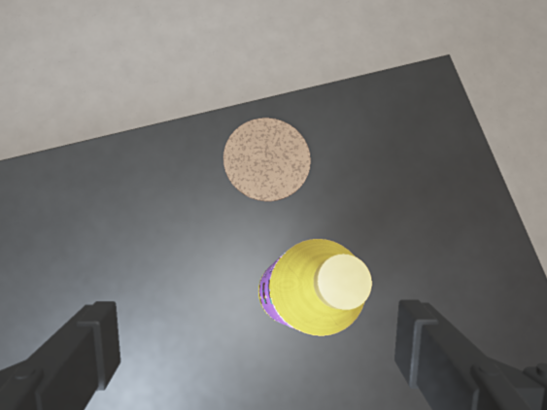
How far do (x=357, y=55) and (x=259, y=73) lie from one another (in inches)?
14.19

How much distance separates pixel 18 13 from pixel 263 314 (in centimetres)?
149.1

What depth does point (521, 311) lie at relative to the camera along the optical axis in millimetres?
440

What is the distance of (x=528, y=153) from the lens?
1.430 meters

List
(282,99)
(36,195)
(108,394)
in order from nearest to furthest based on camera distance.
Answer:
(108,394) → (36,195) → (282,99)

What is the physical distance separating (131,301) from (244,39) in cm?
122.9

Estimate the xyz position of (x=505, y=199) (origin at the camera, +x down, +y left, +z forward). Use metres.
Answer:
(-0.006, -0.268, 0.470)

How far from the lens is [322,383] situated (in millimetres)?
400

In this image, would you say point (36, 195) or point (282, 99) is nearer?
point (36, 195)

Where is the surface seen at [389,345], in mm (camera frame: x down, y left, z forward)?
(146, -120, 416)

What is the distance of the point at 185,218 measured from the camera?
16.72 inches

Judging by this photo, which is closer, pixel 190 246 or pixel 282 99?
pixel 190 246

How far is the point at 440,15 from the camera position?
1.532 meters

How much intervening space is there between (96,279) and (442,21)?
158.2cm

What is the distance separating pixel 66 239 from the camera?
0.406 m

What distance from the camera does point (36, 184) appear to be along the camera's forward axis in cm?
41.6

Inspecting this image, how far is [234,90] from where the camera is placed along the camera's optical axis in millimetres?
1367
